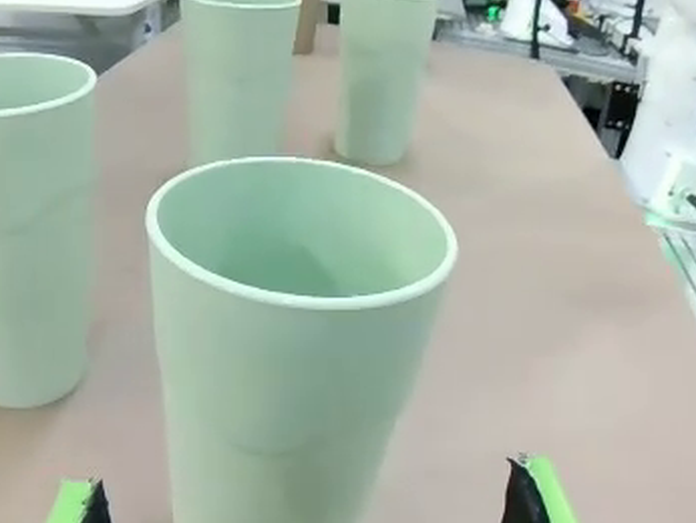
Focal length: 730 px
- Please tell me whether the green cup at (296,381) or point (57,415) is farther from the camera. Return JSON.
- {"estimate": "point (57,415)"}
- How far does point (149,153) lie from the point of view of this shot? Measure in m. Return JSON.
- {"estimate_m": 0.627}
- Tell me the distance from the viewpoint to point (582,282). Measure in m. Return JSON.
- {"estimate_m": 0.530}
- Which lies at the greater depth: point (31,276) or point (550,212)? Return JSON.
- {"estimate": "point (550,212)"}
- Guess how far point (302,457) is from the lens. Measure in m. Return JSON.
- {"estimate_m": 0.198}
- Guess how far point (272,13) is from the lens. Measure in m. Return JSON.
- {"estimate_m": 0.479}
